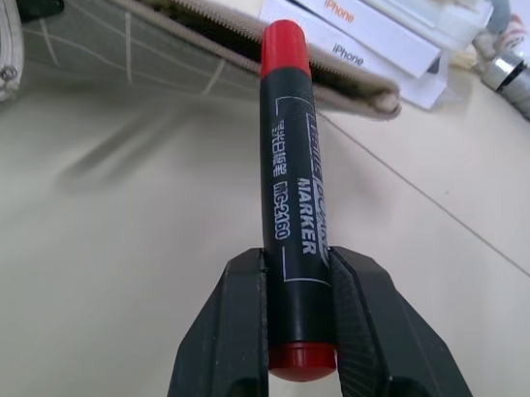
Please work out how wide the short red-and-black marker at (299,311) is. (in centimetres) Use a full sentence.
The short red-and-black marker at (299,311) has a width of 1.6 cm.
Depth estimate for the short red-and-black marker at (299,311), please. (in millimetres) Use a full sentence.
From where the picture was taken, the short red-and-black marker at (299,311) is about 83 mm away.
